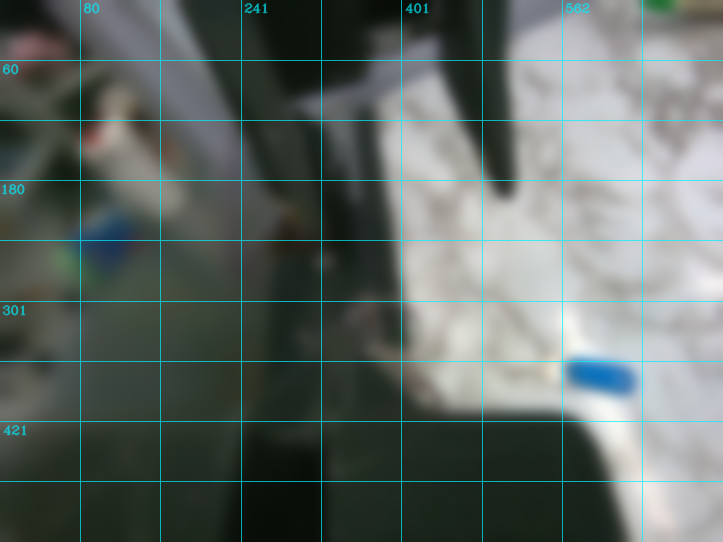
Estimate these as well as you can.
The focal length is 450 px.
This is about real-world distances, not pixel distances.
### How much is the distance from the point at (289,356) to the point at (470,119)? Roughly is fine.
36 centimeters

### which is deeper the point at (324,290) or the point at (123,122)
the point at (123,122)

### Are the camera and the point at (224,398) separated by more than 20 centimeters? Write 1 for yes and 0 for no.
1

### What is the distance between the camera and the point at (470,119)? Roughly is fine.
16 centimeters

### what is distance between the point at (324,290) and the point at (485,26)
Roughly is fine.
40 centimeters

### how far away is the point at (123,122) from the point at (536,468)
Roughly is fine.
81 centimeters

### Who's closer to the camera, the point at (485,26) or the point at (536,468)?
the point at (536,468)

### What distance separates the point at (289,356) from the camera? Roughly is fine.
47 centimeters

